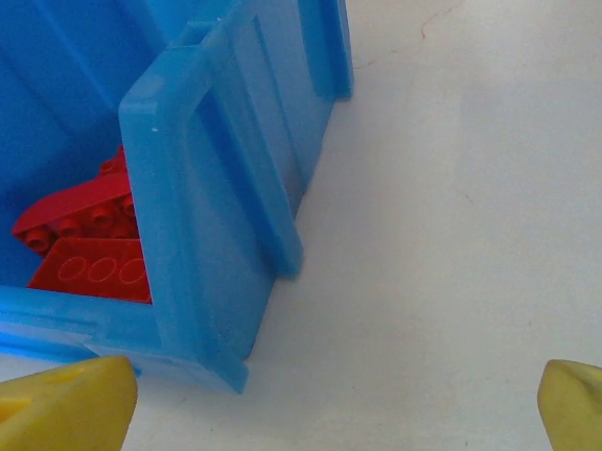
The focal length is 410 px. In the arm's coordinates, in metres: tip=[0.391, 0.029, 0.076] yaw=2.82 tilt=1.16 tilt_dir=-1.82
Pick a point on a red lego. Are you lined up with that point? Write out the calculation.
Red lego: pixel (91, 267)
Going straight down, the gripper lands at: (365, 441)
Offset right in the picture ~ -0.117 m
Offset up in the picture ~ 0.067 m
Picture right, in the arm's axes = (cos(yaw), sin(yaw)) = (cos(2.82), sin(2.82)) = (-0.949, 0.316)
Picture up, in the arm's axes = (-sin(yaw), cos(yaw)) = (-0.316, -0.949)
Move = offset right * picture right + offset up * picture up = -0.117 * (-0.949, 0.316) + 0.067 * (-0.316, -0.949) = (0.090, -0.101) m
Goal = tip + move = (0.391, 0.029) + (0.090, -0.101) = (0.481, -0.072) m
Length of the move = sqrt(0.090**2 + (-0.101)**2) = 0.135 m
Lined up (within 0.02 m)? 0.135 >= 0.02, so no
